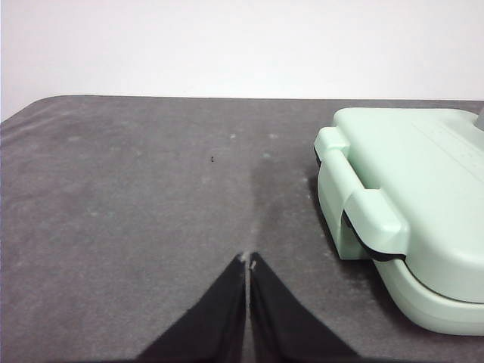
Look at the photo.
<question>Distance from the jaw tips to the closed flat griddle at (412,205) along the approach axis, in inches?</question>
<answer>4.1 inches</answer>
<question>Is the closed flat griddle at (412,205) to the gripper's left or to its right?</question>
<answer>right</answer>
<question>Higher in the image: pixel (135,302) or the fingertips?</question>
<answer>the fingertips</answer>
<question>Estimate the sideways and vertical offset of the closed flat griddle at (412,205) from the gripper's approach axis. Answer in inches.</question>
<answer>right 4.3 inches, then down 0.9 inches</answer>
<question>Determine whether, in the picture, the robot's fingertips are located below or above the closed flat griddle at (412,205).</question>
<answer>below</answer>
